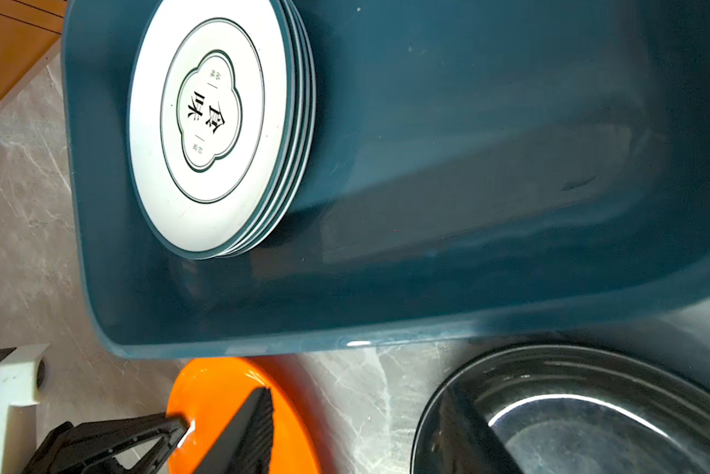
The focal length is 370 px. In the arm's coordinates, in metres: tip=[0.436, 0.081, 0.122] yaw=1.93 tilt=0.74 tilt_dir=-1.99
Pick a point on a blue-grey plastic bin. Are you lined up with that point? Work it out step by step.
Blue-grey plastic bin: at (584, 76)
Where the gripper would land, going straight down: (467, 311)
Gap right in the image ≈ 0.050 m
Gap up in the image ≈ 0.100 m
Image right, in the arm's axes = (cos(yaw), sin(yaw)) = (cos(1.93), sin(1.93)) = (-0.352, 0.936)
Image up, in the arm's axes = (-sin(yaw), cos(yaw)) = (-0.936, -0.352)
Move = gap right × image right + gap up × image up = 0.050 × (-0.352, 0.936) + 0.100 × (-0.936, -0.352) = (-0.111, 0.012) m
Target = tip + move = (0.436, 0.081) + (-0.111, 0.012) = (0.325, 0.093) m
Distance to move = √((-0.111)² + 0.012²) = 0.112 m
Lined up (within 0.02 m)? 0.112 ≥ 0.02, so no
